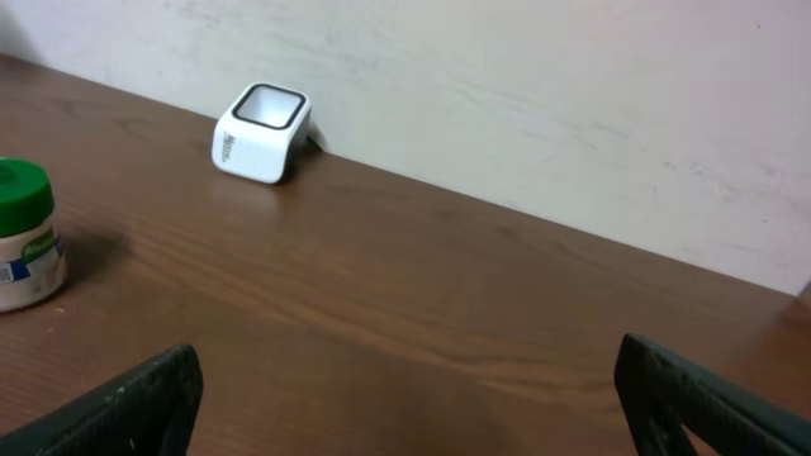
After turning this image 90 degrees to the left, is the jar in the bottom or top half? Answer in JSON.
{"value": "bottom"}
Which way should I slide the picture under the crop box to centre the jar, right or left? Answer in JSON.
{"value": "right"}
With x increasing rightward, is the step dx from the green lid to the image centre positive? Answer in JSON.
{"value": "yes"}
